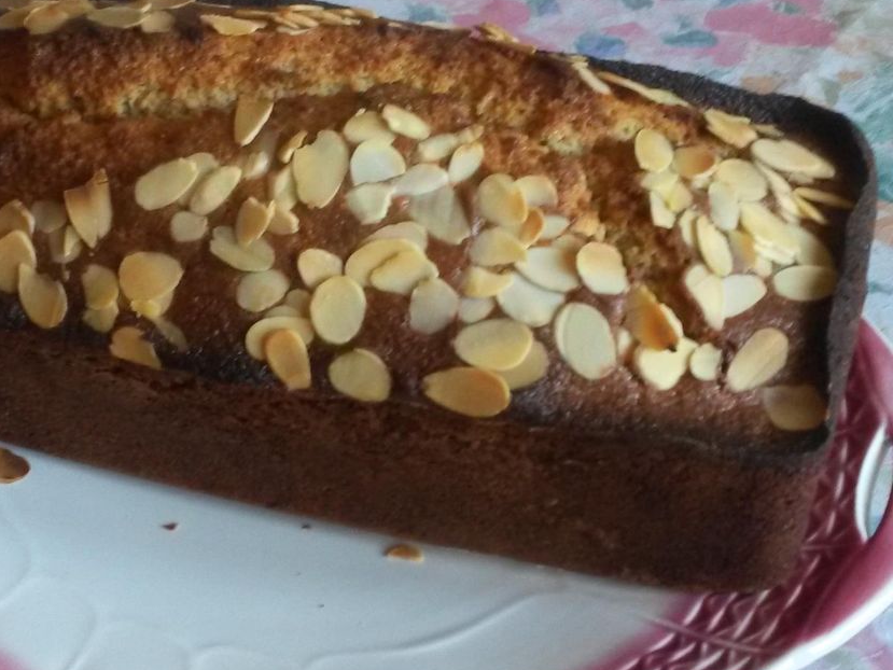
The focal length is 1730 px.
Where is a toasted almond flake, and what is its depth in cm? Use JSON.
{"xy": [468, 391], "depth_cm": 38.9}
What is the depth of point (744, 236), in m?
0.40
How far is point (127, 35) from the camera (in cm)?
41.9
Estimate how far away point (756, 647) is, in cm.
39.7
